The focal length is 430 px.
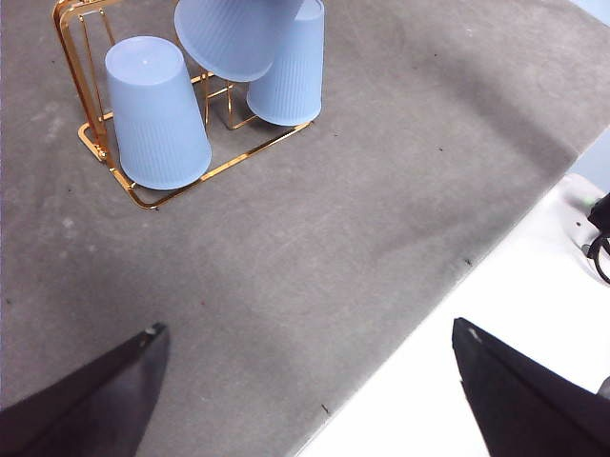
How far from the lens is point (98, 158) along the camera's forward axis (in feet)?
1.474

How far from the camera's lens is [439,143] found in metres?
0.561

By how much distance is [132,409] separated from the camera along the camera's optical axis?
101 millimetres

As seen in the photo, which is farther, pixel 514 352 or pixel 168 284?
pixel 168 284

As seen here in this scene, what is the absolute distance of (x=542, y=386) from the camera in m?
0.084

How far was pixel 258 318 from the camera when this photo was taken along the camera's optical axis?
396 mm

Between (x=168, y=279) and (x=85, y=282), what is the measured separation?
6.9cm

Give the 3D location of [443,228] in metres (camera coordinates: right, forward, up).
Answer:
(0.149, 0.489, 0.000)

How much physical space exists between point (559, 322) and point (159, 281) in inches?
15.93

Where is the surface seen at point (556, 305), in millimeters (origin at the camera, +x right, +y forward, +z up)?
(261, 465, -82)

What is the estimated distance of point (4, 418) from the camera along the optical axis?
0.077 m

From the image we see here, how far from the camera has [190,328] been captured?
0.380 m

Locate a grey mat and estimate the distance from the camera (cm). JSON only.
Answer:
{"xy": [334, 210], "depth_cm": 47.4}

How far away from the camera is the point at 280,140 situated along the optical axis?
20.13 inches

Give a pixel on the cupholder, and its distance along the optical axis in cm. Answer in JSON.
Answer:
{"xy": [144, 195], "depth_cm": 43.7}

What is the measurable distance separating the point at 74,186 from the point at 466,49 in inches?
23.16

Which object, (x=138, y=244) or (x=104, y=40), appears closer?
(x=138, y=244)

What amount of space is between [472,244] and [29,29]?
0.583 metres

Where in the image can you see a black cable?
(599, 239)

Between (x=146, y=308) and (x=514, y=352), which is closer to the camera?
(x=514, y=352)
